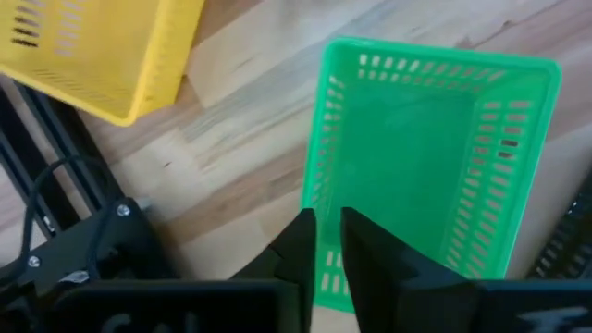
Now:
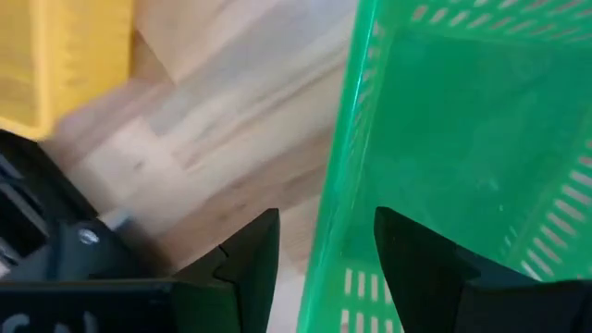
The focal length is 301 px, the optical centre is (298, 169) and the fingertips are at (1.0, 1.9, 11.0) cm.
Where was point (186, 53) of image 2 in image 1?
[214, 89]
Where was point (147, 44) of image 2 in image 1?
[190, 83]
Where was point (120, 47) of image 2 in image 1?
[174, 82]
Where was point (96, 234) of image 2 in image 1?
[130, 209]
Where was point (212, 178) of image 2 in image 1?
[220, 176]
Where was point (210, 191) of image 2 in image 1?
[217, 185]
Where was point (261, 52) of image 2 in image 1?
[264, 92]
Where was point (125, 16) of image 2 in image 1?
[181, 65]
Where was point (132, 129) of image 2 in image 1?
[169, 136]
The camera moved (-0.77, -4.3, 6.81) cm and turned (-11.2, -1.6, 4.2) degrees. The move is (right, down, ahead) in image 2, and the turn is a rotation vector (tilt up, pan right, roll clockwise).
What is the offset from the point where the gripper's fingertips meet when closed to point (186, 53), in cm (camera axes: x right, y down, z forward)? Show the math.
In image 1: (214, 89)
Lens distortion: small
Without the rotation = (214, 89) rotated by (11.2, 1.6, -4.2) degrees = (209, 29)
Parallax in y = 29 - 53 = -24 px
Pixels from centre = 29 - 169 = -140 px
Depth = (focal length × move down - pixels from centre × move ahead) / parallax = (301 × (-4.3) - (-140) × 6.81) / (-24) = (-1294.3 - (-953.4)) / (-24) = -340.9 / (-24) = 14.2 cm
Right of the camera = (x - centre x) × depth / focal length = (186 - 298) × 14.2 / 301 = -5.3 cm
Down from the camera = (y - centre y) × depth / focal length = (53 - 169) × 14.2 / 301 = -5.5 cm
Offset = (right, down, depth) - fingertips = (-5.3, -5.5, 14.2) - (1.0, 1.9, 11.0) = (-6.3, -7.4, 3.2) cm
Is that point where the fingertips would close? no
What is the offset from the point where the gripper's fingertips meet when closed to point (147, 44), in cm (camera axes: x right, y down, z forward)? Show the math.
In image 1: (190, 83)
Lens distortion: small
Without the rotation = (190, 83) rotated by (11.2, 1.6, -4.2) degrees = (183, 25)
Parallax in x = 183 - 147 = 36 px
Pixels from centre = 183 - 298 = -115 px
Depth = (focal length × move right - pixels from centre × move ahead) / parallax = (301 × (-0.77) - (-115) × 6.81) / 36 = (-231.77 - (-783.15)) / 36 = 551.38 / 36 = 15.3 cm
Right of the camera = (x - centre x) × depth / focal length = (147 - 298) × 15.3 / 301 = -7.7 cm
Down from the camera = (y - centre y) × depth / focal length = (44 - 169) × 15.3 / 301 = -6.4 cm
Offset = (right, down, depth) - fingertips = (-7.7, -6.4, 15.3) - (1.0, 1.9, 11.0) = (-8.7, -8.3, 4.3) cm
Is that point where the fingertips would close? no
